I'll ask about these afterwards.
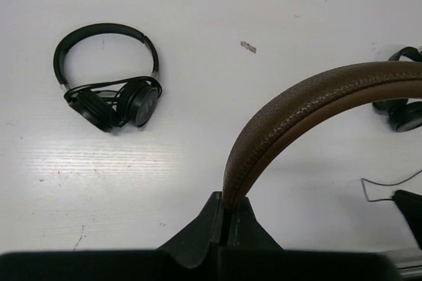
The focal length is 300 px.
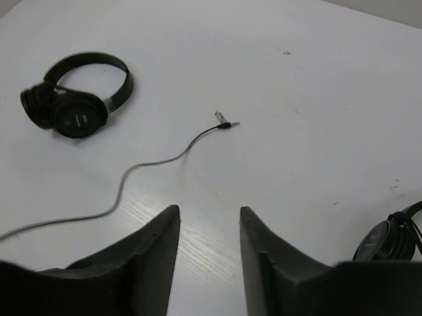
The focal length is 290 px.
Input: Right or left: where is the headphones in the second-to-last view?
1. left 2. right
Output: 1
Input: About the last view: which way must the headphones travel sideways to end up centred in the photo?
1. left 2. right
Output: 2
